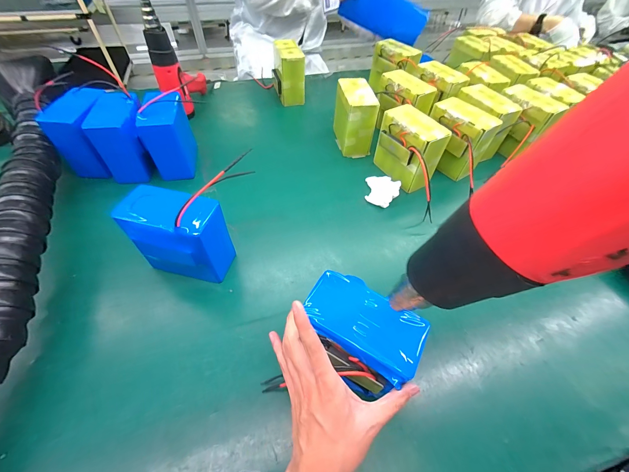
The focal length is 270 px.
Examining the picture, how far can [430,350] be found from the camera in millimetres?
434

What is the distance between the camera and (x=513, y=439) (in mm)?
367

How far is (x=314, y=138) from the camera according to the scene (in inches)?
32.33

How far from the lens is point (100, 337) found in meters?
0.431

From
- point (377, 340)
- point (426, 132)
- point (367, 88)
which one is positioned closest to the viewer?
point (377, 340)

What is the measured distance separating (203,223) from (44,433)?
1.099ft

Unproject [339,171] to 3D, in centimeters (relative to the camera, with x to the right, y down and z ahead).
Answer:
(6.5, -16.8, 70.5)

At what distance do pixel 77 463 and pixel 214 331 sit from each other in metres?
0.211

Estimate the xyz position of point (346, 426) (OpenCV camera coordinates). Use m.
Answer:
(0.031, 0.183, 0.260)

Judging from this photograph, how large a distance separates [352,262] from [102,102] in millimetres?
624

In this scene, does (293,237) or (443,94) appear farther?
(443,94)

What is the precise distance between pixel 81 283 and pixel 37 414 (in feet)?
0.706

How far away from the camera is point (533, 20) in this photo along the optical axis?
3.552ft

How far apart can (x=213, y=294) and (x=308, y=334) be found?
277 millimetres

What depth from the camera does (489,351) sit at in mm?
438

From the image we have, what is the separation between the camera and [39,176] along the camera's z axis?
49.6 centimetres

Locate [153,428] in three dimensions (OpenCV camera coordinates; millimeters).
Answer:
(-215, 258, 363)

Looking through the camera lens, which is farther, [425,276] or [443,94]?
[443,94]

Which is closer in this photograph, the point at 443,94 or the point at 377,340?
the point at 377,340

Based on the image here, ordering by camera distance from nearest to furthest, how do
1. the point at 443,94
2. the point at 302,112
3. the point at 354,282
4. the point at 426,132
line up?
the point at 354,282 → the point at 426,132 → the point at 443,94 → the point at 302,112

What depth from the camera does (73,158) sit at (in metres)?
0.601

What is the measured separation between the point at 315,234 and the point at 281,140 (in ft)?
1.316

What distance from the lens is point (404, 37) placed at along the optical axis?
0.922m
